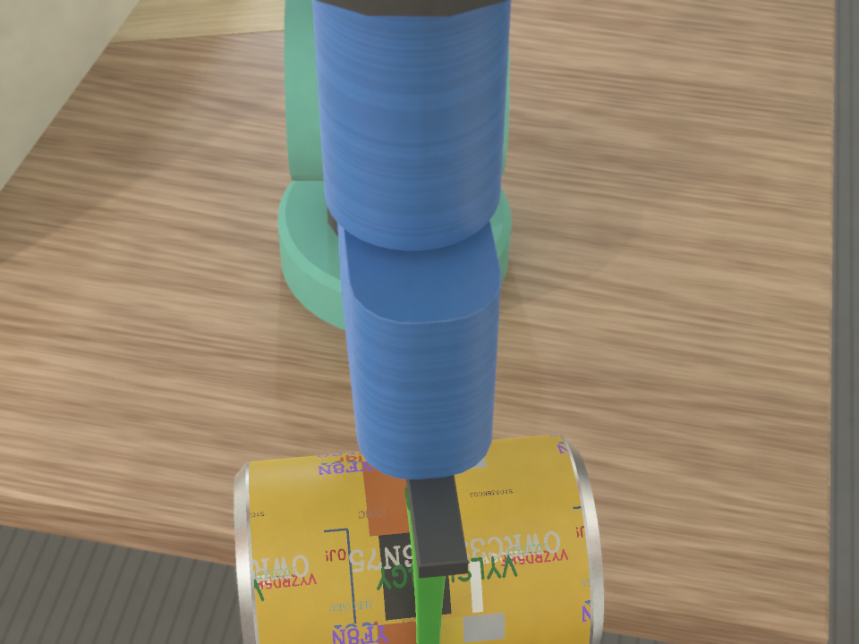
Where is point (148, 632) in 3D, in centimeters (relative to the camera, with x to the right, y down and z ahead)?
(-26.5, 29.4, 139.5)

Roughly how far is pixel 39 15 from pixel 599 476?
39.3 cm

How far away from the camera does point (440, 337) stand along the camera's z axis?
1.102ft

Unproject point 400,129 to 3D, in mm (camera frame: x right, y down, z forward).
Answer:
(-6, -41, 316)

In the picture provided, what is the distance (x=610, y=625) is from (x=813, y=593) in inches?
3.54

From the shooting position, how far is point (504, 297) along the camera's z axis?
0.760 metres

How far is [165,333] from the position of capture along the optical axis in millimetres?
739

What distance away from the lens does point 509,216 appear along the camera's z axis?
0.754 m

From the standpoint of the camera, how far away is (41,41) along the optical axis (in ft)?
2.657

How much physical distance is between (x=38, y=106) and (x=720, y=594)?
457mm

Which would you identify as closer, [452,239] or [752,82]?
[452,239]

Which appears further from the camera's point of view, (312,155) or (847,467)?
(847,467)

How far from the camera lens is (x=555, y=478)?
1.487ft

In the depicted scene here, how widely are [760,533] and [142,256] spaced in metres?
0.344

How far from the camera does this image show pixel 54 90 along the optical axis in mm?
838

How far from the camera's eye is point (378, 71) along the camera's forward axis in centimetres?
30.6

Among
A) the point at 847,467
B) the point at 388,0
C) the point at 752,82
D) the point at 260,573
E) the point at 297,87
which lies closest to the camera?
the point at 388,0
